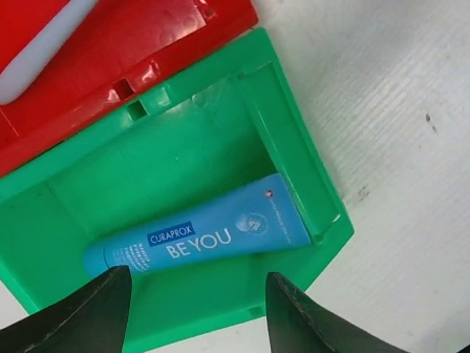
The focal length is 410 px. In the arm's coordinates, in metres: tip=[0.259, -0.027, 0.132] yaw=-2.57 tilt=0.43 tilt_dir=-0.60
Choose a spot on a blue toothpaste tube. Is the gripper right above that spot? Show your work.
Blue toothpaste tube: at (252, 220)
Spot straight below the gripper: (229, 193)
Offset right in the image ≈ 0.014 m
Offset up in the image ≈ -0.012 m
Image right, in the arm's axes = (cos(yaw), sin(yaw)) = (cos(-2.57), sin(-2.57)) = (-0.841, -0.541)
Image up, in the arm's axes = (-sin(yaw), cos(yaw)) = (0.541, -0.841)
Move = offset right · image right + offset up · image up = 0.014 · (-0.841, -0.541) + (-0.012) · (0.541, -0.841) = (-0.018, 0.003) m
Target = tip + move = (0.259, -0.027) + (-0.018, 0.003) = (0.241, -0.024) m
Distance to move = √((-0.018)² + 0.003²) = 0.018 m
Lined up (within 0.02 m)? 0.018 < 0.02, so yes
